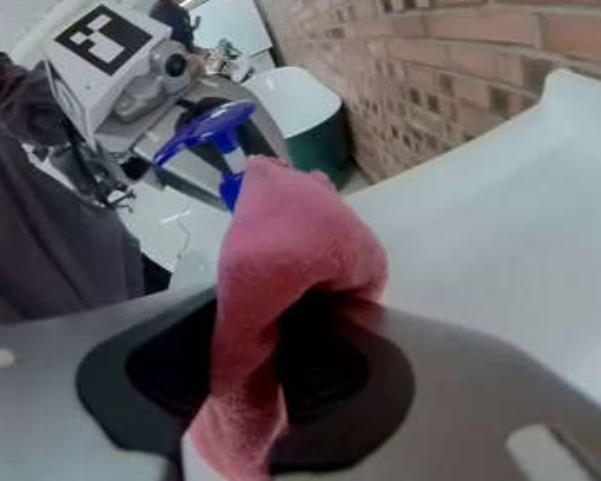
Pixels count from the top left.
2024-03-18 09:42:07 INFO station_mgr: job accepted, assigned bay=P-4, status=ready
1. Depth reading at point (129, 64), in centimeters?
10.5 centimeters
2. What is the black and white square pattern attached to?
A white box-shaped device
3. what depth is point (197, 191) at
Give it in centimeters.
14.2 centimeters
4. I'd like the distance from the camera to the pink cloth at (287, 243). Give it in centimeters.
8.0 centimeters
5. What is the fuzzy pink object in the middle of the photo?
A cloth
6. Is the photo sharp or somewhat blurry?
Somewhat blurry
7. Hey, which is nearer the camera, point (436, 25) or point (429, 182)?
point (429, 182)
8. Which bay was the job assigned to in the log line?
The job was assigned to bay P-4.
